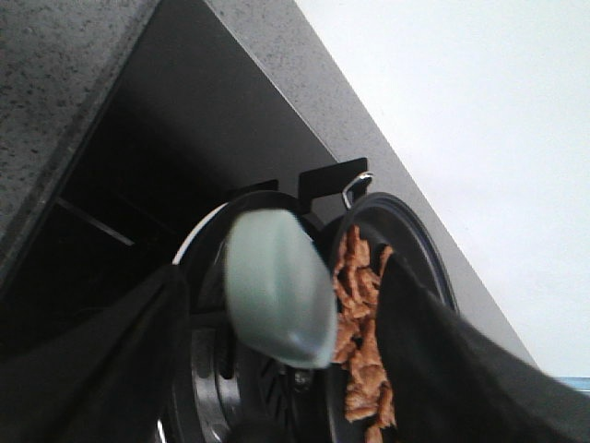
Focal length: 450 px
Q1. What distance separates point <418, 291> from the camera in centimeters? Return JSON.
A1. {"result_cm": 10.0}

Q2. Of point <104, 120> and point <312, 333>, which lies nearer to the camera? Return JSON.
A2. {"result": "point <312, 333>"}

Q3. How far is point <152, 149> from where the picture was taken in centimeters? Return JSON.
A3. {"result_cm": 22.5}

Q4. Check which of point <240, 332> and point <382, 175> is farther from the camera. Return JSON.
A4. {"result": "point <382, 175>"}

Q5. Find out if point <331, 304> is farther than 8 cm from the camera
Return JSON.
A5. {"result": true}

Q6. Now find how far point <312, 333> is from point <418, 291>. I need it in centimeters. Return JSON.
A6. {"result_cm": 2.6}

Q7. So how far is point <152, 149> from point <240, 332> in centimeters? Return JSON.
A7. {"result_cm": 15.2}

